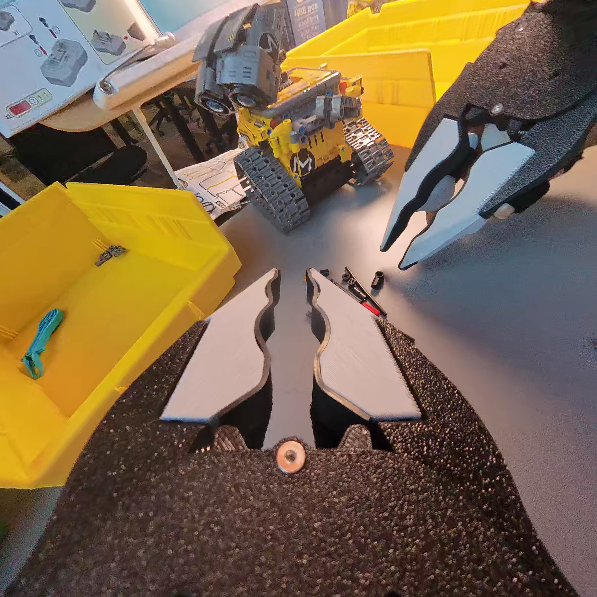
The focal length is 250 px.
Q: The instruction page located at (58, 55) further away than point (175, 150)?
A: No.
Q: need distance the yellow bin located at (113, 323) to the printed sheet located at (210, 184)
A: About 24.4 cm.
Q: What's the distance to the yellow bin located at (113, 323) from the camera position?
A: About 28.9 cm.
Q: Roughly how far is point (302, 393) from the instruction page located at (58, 55) in the actual scene?
A: About 37.4 cm.
Q: What's the camera's distance to point (452, 126)?
A: About 17.7 cm.
Q: Say the depth of point (135, 31).
A: About 24.8 cm.
Q: How much distance lies between point (175, 150) and point (135, 31), point to point?
A: About 303.5 cm.
Q: Give an estimate of the distance between point (39, 134) and point (547, 158).
A: About 222.8 cm.
